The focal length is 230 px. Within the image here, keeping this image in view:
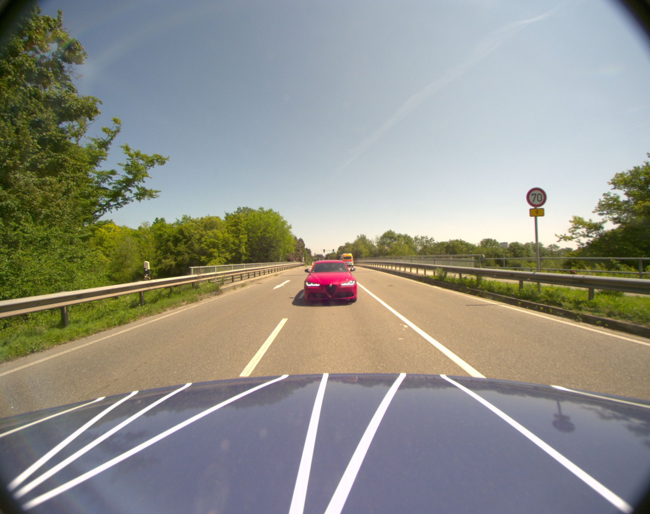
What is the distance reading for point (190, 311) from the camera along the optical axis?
25.5 feet

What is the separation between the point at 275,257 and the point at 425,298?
61483 mm

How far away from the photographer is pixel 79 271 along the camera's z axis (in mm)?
6856

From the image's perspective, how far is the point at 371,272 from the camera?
76.8ft

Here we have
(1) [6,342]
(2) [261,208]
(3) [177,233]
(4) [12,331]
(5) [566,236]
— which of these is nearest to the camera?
(1) [6,342]

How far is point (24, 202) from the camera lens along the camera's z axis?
6.65 m

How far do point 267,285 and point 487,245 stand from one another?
80714mm

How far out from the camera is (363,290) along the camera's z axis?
11227mm

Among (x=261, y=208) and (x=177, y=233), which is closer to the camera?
(x=177, y=233)

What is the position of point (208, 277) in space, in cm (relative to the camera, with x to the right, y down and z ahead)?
(-527, 82, 1019)

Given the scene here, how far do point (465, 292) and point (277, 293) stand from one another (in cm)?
824

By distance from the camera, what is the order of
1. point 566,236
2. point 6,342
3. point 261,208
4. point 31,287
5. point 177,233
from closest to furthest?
point 6,342, point 31,287, point 566,236, point 177,233, point 261,208

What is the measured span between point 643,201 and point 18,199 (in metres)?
33.8

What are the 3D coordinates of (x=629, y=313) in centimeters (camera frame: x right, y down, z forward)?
(655, 116, 492)

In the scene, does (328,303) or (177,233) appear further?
(177,233)

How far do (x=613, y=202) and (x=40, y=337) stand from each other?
115 feet

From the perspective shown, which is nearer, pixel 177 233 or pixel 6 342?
pixel 6 342

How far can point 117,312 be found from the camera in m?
6.47

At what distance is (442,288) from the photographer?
11075 mm

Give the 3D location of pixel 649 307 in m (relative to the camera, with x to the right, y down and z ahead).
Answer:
(7.40, 1.09, 5.23)

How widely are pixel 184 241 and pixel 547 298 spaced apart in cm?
5330

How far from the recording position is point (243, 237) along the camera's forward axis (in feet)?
161

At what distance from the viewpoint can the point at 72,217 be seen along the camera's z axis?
818 centimetres
